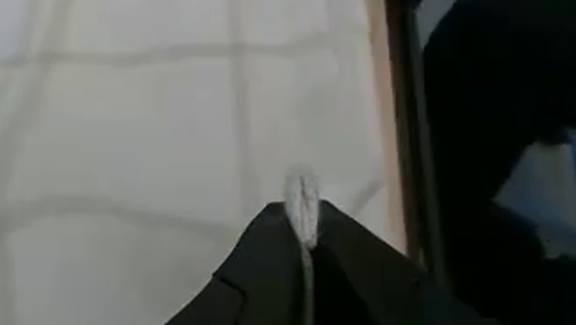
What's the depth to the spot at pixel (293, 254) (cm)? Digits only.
8.3
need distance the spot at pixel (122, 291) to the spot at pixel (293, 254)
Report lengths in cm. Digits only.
15.8
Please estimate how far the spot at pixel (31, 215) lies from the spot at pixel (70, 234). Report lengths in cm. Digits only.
1.7
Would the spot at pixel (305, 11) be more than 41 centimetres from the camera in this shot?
no
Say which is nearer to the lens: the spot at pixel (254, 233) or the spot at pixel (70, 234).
spot at pixel (254, 233)
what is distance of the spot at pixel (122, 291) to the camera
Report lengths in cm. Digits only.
22.2
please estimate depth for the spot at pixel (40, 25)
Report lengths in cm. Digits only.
24.3
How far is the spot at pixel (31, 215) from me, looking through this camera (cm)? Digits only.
21.7
